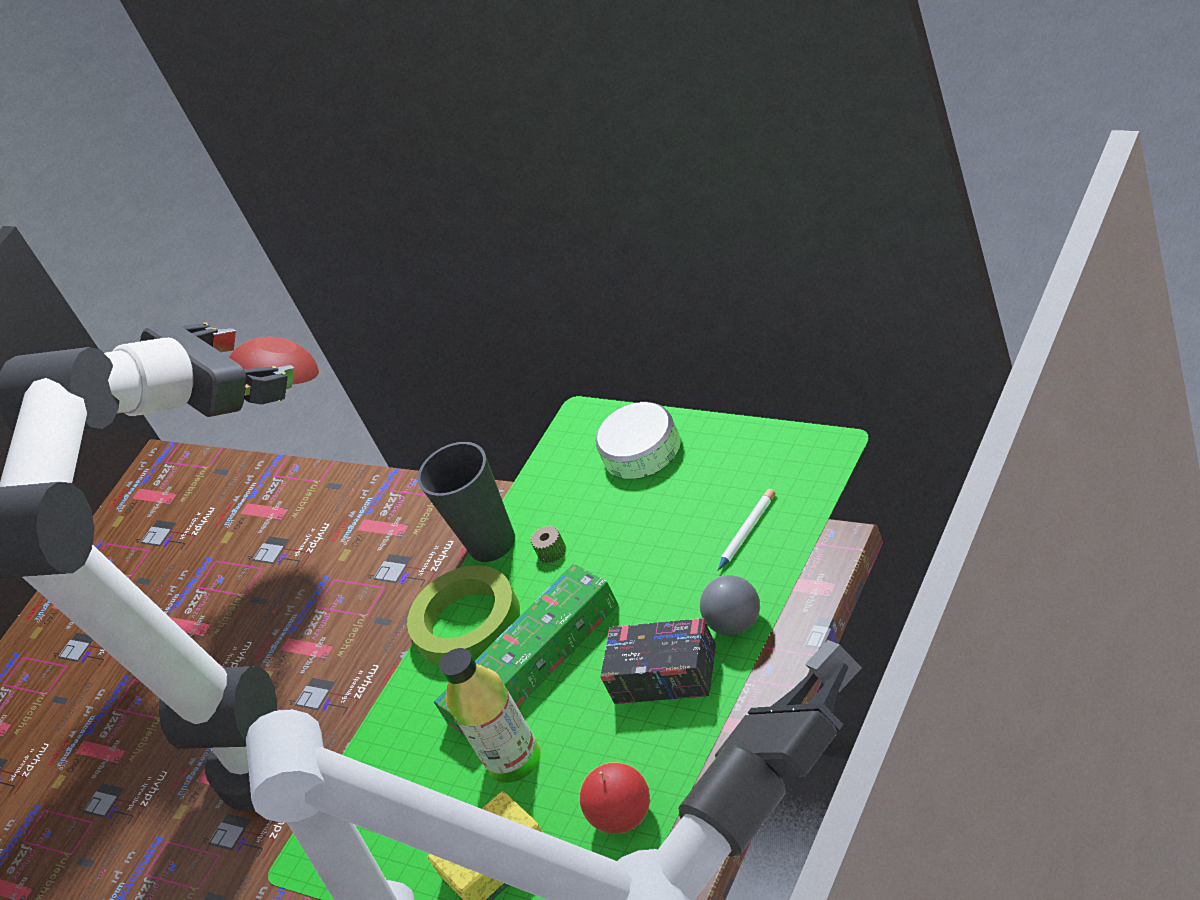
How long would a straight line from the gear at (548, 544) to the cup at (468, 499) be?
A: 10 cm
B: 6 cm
A
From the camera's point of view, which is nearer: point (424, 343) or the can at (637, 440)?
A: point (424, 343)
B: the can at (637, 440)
B
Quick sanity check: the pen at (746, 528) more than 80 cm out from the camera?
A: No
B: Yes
B
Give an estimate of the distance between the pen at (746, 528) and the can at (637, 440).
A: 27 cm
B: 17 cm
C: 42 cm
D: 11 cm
B
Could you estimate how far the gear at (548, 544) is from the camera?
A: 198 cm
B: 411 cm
A
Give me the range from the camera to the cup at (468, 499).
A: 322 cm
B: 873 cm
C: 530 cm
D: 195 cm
D
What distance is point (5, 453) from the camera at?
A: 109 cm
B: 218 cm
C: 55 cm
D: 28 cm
B
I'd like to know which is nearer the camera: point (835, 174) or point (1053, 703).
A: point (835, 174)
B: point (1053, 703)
B
